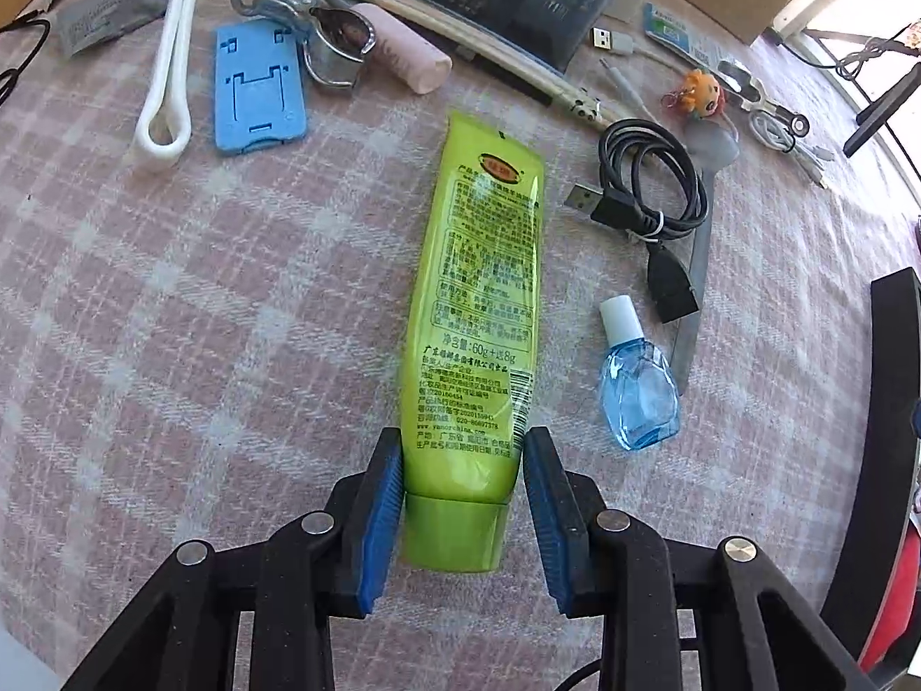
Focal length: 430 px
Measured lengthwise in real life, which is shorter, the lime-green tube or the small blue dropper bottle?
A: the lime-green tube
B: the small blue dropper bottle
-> B
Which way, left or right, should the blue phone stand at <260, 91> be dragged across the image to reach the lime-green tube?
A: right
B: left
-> A
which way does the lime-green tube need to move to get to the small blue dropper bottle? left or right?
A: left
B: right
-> B
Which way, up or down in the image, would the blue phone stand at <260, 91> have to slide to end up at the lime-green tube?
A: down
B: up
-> A
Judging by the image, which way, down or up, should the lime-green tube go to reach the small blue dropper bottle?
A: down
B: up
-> A
